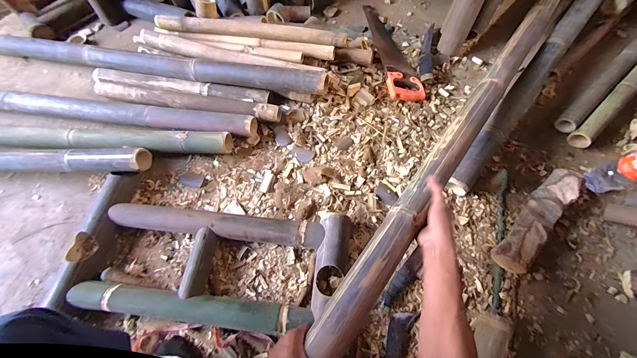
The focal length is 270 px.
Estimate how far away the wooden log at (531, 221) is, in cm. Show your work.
Edge pixels: (572, 170), (504, 269)
True size ≈ 31.4 cm
Apparent size = √((572 − 504)² + (269 − 170)²) = 120 px
Distance = focal length × true size ÷ apparent size = 270 × 31.4 ÷ 120 = 70.7 cm
